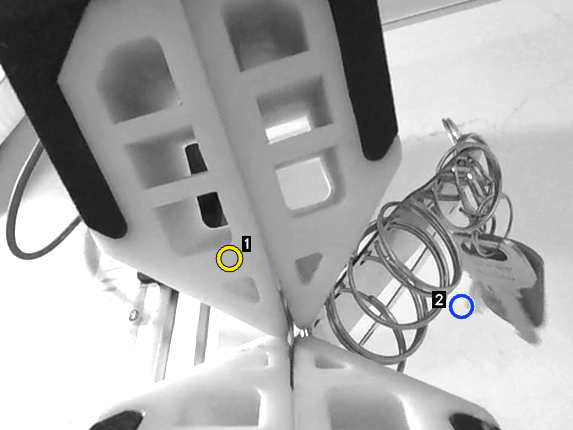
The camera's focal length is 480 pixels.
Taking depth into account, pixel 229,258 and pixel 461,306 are 28 cm apart.
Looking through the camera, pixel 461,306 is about 32 cm away.
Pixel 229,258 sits 8 cm from the camera.
